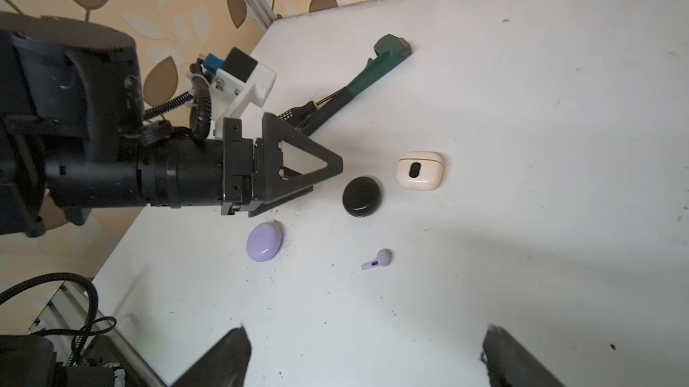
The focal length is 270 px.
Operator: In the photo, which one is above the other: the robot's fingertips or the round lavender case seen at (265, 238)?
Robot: the round lavender case seen at (265, 238)
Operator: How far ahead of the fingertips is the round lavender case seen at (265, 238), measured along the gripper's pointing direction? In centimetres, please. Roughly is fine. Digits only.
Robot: 23
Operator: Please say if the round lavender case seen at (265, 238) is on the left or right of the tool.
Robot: left
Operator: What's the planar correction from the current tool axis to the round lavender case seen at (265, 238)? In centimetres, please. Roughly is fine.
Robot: left 13 and down 13
